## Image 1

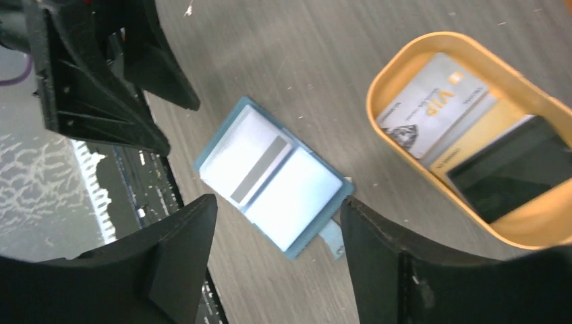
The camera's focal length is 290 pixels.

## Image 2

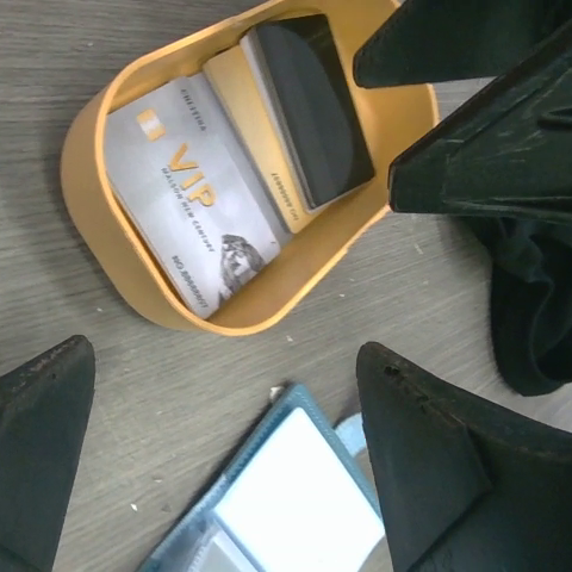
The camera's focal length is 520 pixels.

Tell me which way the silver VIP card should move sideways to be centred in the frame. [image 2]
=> Right.
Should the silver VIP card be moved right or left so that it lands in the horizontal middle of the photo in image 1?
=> Left.
